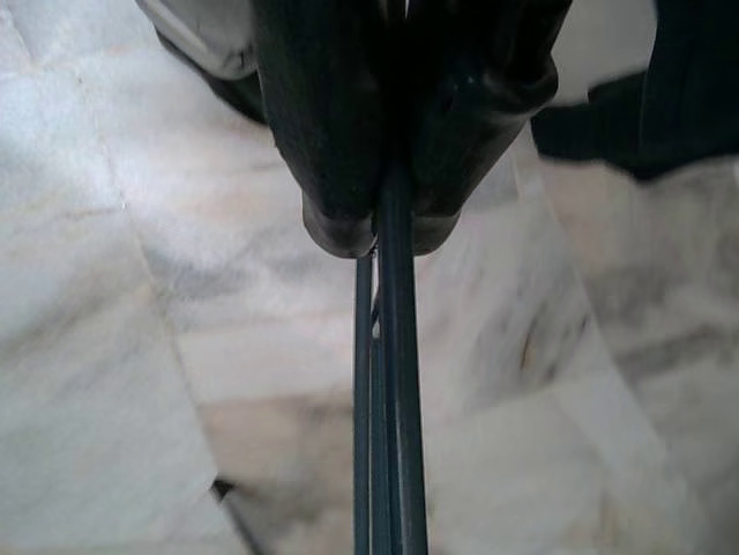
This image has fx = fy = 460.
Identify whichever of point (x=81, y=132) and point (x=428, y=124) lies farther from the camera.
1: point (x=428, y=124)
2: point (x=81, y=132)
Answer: 2: point (x=81, y=132)
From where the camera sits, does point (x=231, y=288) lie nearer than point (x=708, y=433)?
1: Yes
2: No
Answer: 1: Yes
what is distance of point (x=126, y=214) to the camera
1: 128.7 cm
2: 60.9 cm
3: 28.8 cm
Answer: 2: 60.9 cm
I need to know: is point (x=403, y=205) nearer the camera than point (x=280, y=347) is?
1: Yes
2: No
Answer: 1: Yes
